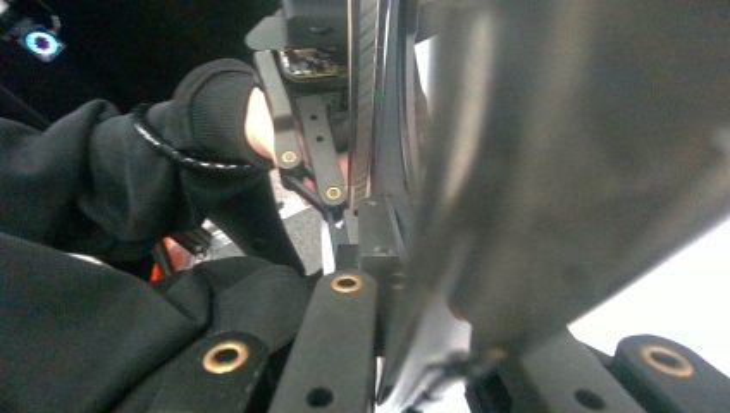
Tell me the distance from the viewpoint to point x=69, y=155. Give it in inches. About 11.4 inches
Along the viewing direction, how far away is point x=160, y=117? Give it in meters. About 0.272 meters
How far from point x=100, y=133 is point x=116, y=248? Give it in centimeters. About 10.6 centimeters
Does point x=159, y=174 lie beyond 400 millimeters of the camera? Nope
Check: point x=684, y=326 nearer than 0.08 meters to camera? Nope
